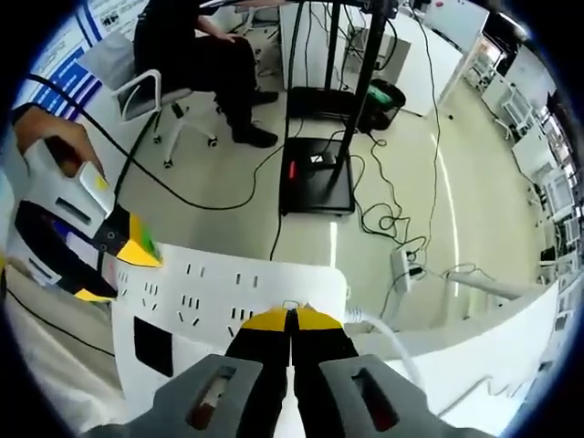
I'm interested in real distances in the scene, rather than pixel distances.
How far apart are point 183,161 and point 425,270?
1627 millimetres

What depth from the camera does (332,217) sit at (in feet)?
3.103

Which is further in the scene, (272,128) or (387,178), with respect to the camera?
(272,128)

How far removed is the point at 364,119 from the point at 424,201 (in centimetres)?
64.0

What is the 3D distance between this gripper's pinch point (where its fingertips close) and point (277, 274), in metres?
0.028

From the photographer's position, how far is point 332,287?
125 millimetres

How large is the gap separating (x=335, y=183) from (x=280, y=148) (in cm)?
40.9

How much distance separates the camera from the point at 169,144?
1118 mm

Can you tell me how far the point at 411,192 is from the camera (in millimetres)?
975

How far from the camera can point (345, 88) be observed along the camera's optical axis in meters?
1.183

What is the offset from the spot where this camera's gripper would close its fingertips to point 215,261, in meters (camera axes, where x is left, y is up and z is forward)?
(0.067, 0.026, 0.004)

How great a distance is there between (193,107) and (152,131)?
17.25 inches

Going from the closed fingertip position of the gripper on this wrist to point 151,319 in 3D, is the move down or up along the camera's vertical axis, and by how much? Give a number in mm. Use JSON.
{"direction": "down", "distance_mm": 27}

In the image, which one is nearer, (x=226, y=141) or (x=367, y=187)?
(x=367, y=187)

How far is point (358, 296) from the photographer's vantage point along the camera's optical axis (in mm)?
826

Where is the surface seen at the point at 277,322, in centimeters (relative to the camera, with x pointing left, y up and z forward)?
(0.7, -4.9, 8.5)

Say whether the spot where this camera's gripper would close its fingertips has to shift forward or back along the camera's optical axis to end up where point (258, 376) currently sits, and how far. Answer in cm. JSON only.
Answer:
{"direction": "back", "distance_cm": 8.1}

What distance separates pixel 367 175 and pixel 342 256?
1.592ft

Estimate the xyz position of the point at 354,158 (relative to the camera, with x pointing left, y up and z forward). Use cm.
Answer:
(-37.2, 37.3, 105.2)

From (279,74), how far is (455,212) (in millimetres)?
1759

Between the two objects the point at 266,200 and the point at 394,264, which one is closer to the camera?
the point at 394,264

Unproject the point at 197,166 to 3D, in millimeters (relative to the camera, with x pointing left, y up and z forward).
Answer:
(597, 350, 1087)

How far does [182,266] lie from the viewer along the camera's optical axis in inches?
5.10

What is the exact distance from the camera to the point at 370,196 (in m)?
0.972

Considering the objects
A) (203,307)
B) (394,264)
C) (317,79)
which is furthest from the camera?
(317,79)

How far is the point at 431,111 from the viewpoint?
1213mm

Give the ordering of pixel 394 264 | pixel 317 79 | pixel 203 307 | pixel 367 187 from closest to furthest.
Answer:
pixel 203 307
pixel 394 264
pixel 367 187
pixel 317 79
